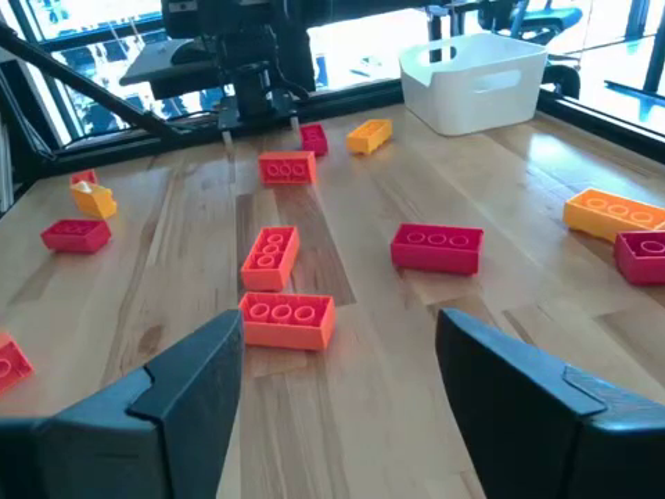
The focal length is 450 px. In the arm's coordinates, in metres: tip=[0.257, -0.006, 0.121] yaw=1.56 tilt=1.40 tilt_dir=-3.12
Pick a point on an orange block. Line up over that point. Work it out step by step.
Orange block: pixel (603, 214)
Spot straight below the gripper: below the picture
Gap right in the picture: about 0.198 m
Gap up in the picture: about 0.217 m
Picture right, in the arm's axes = (cos(yaw), sin(yaw)) = (cos(1.56), sin(1.56)) = (0.011, 1.000)
Picture up, in the arm's axes = (-sin(yaw), cos(yaw)) = (-1.000, 0.011)
Move = gap right * picture right + gap up * picture up = 0.198 * (0.011, 1.000) + 0.217 * (-1.000, 0.011) = (-0.215, 0.200) m
Goal = tip + move = (0.257, -0.006) + (-0.215, 0.200) = (0.042, 0.194) m
Length of the move = sqrt((-0.215)^2 + 0.200^2) = 0.294 m
Lined up before moving (within 0.02 m)? 0.294 >= 0.02, so no
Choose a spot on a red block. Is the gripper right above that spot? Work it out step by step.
Red block: pixel (437, 248)
Spot straight below the gripper: below the picture
Gap right in the picture: about 0.071 m
Gap up in the picture: about 0.202 m
Picture right, in the arm's axes = (cos(yaw), sin(yaw)) = (cos(1.56), sin(1.56)) = (0.011, 1.000)
Picture up, in the arm's axes = (-sin(yaw), cos(yaw)) = (-1.000, 0.011)
Move = gap right * picture right + gap up * picture up = 0.071 * (0.011, 1.000) + 0.202 * (-1.000, 0.011) = (-0.201, 0.073) m
Goal = tip + move = (0.257, -0.006) + (-0.201, 0.073) = (0.056, 0.067) m
Length of the move = sqrt((-0.201)^2 + 0.073^2) = 0.214 m
Lined up (within 0.02 m)? 0.214 >= 0.02, so no
